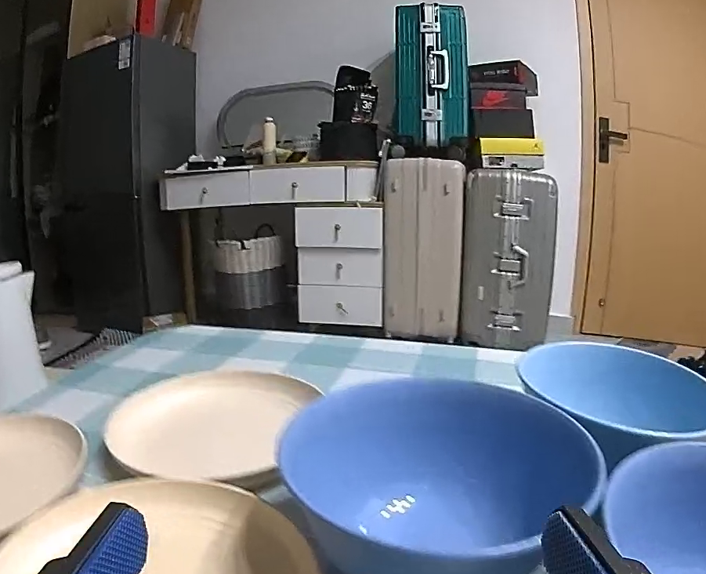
Depth check: is pixel (506,283) in front of pixel (391,73) from the camera's point of view? Return JSON. -> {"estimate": true}
i need the depth for pixel (617,287)
Give it in metres. Return JSON. -> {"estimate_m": 2.15}
Find the distance between pixel (49,315) and the camera. Give it in metres. Return JSON. -> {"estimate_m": 2.48}
